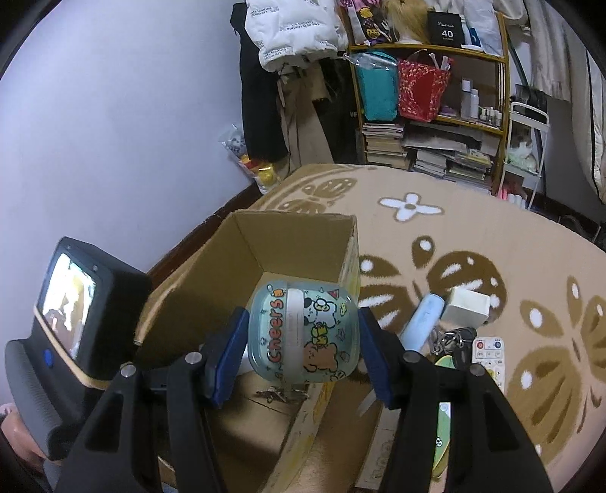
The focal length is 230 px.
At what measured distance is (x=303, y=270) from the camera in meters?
0.294

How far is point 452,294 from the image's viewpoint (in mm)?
208

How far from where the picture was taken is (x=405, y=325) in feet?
0.772

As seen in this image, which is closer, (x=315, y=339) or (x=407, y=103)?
(x=315, y=339)

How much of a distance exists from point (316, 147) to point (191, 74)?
0.737m

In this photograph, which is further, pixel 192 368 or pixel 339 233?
pixel 339 233

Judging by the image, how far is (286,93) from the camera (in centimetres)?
85.1

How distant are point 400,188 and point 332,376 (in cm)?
40.9

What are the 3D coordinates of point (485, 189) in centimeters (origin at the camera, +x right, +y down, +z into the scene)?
(85.6, -29.5, 82.5)

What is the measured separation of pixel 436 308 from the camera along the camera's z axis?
21.8 cm

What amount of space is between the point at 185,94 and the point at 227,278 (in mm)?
1047

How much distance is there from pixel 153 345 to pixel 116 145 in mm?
988

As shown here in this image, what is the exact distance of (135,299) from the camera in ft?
0.296

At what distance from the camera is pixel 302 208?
446mm

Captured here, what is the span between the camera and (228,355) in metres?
0.077

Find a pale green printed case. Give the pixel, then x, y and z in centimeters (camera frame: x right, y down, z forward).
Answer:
(303,333), at (0.0, 3.8, 10.3)

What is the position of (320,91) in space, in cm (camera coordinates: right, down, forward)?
(7.9, -73.9, 89.9)
